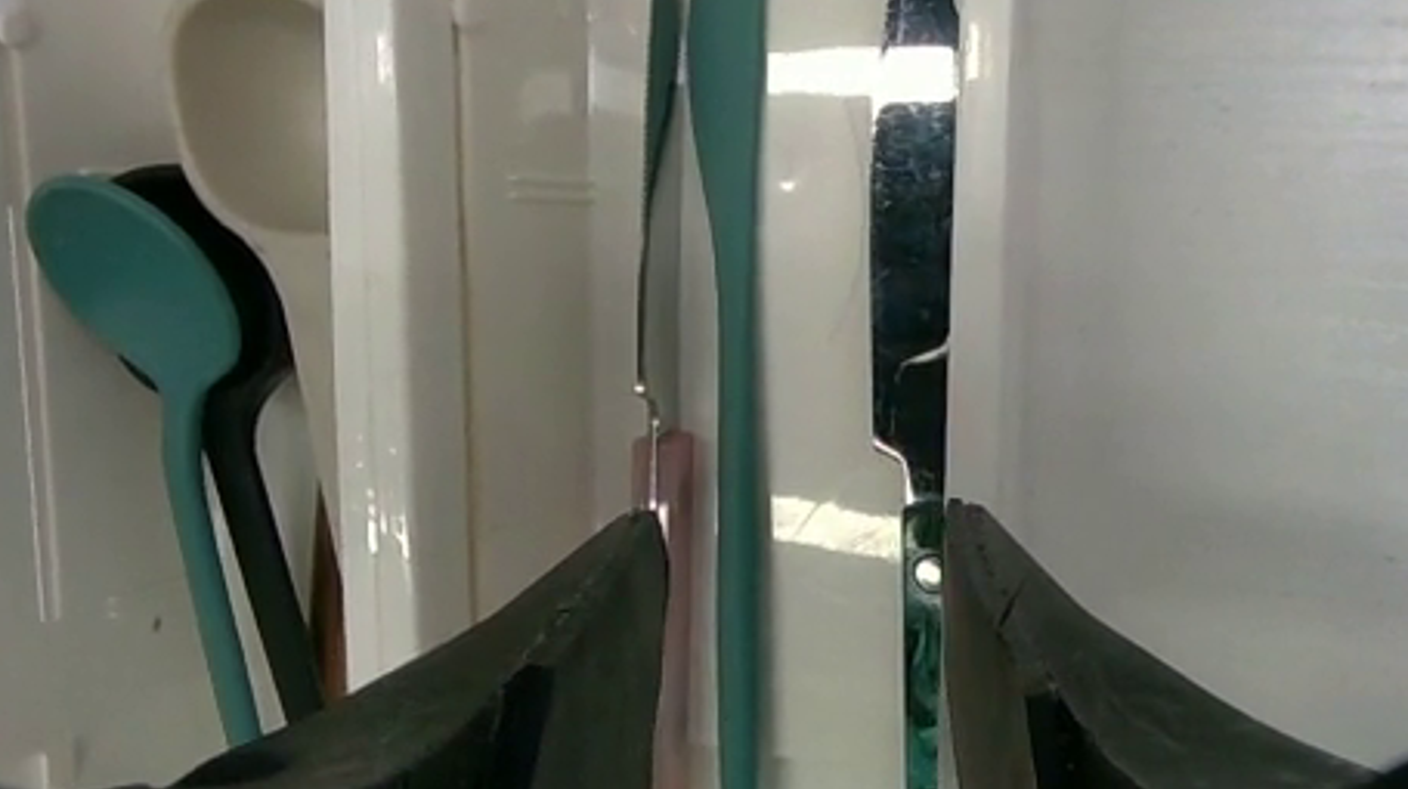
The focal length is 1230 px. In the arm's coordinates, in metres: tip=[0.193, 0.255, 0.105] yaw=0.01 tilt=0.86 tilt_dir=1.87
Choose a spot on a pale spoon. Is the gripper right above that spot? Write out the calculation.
Pale spoon: pixel (252, 94)
Spot straight below the gripper: (944, 466)
Gap right in the image ≈ -0.112 m
Gap up in the image ≈ 0.066 m
Image right, in the arm's axes = (cos(yaw), sin(yaw)) = (cos(0.01), sin(0.01)) = (1.000, 0.010)
Image up, in the arm's axes = (-sin(yaw), cos(yaw)) = (-0.010, 1.000)
Move = gap right · image right + gap up · image up = -0.112 · (1.000, 0.010) + 0.066 · (-0.010, 1.000) = (-0.113, 0.065) m
Goal = tip + move = (0.193, 0.255) + (-0.113, 0.065) = (0.080, 0.320) m
Length of the move = √((-0.113)² + 0.065²) = 0.130 m
Lined up (within 0.02 m)? 0.130 ≥ 0.02, so no
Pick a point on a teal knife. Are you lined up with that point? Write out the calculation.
Teal knife: pixel (734, 375)
Spot straight below the gripper: (944, 466)
Gap right in the image ≈ -0.040 m
Gap up in the image ≈ 0.015 m
Image right, in the arm's axes = (cos(yaw), sin(yaw)) = (cos(0.01), sin(0.01)) = (1.000, 0.010)
Image up, in the arm's axes = (-sin(yaw), cos(yaw)) = (-0.010, 1.000)
Move = gap right · image right + gap up · image up = -0.040 · (1.000, 0.010) + 0.015 · (-0.010, 1.000) = (-0.040, 0.015) m
Goal = tip + move = (0.193, 0.255) + (-0.040, 0.015) = (0.153, 0.270) m
Length of the move = √((-0.040)² + 0.015²) = 0.043 m
Lined up (within 0.02 m)? 0.043 ≥ 0.02, so no
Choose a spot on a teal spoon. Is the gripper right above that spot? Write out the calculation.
Teal spoon: pixel (134, 295)
Spot straight below the gripper: (944, 466)
Gap right in the image ≈ -0.142 m
Gap up in the image ≈ 0.032 m
Image right, in the arm's axes = (cos(yaw), sin(yaw)) = (cos(0.01), sin(0.01)) = (1.000, 0.010)
Image up, in the arm's axes = (-sin(yaw), cos(yaw)) = (-0.010, 1.000)
Move = gap right · image right + gap up · image up = -0.142 · (1.000, 0.010) + 0.032 · (-0.010, 1.000) = (-0.142, 0.031) m
Goal = tip + move = (0.193, 0.255) + (-0.142, 0.031) = (0.051, 0.286) m
Length of the move = √((-0.142)² + 0.031²) = 0.145 m
Lined up (within 0.02 m)? 0.145 ≥ 0.02, so no
